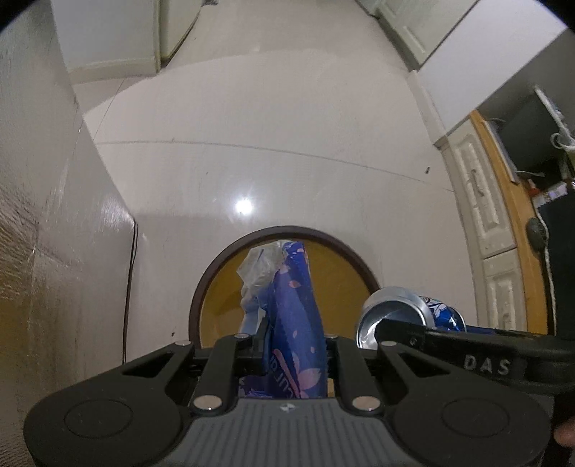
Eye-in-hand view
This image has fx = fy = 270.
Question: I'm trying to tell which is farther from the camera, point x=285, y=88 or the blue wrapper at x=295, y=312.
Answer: Point x=285, y=88

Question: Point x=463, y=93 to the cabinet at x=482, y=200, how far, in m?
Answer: 0.44 m

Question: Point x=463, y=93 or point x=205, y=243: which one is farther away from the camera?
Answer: Point x=463, y=93

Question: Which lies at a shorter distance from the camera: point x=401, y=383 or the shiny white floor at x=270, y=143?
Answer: Point x=401, y=383

